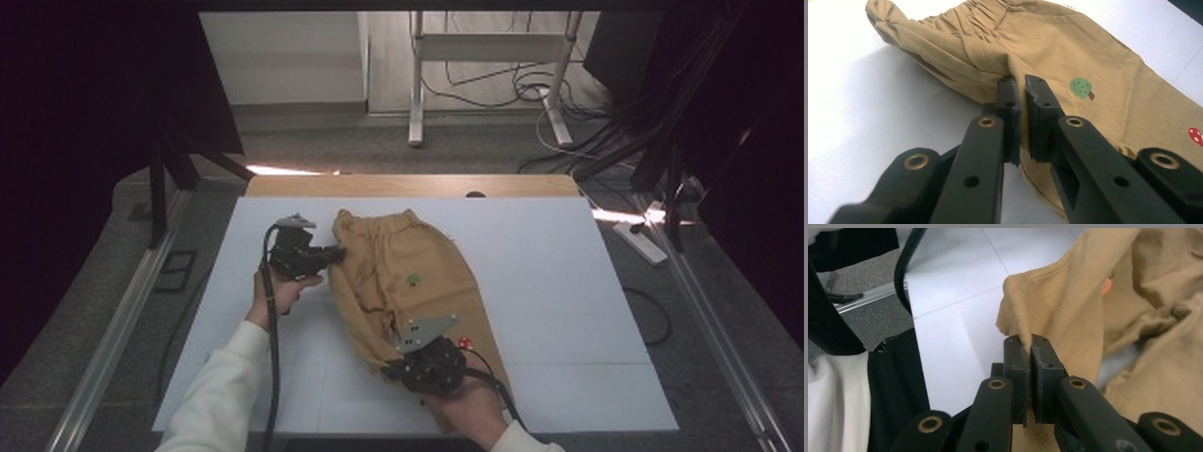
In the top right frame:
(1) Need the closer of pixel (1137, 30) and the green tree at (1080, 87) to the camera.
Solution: the green tree at (1080, 87)
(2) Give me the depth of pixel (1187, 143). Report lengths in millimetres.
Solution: roughly 233 mm
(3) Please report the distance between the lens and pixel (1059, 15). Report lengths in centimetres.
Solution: roughly 26.8 cm
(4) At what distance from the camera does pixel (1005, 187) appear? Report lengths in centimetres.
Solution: roughly 15.8 cm
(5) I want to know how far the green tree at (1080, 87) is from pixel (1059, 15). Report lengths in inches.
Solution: roughly 4.3 in
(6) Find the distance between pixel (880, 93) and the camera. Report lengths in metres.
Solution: roughly 0.169 m
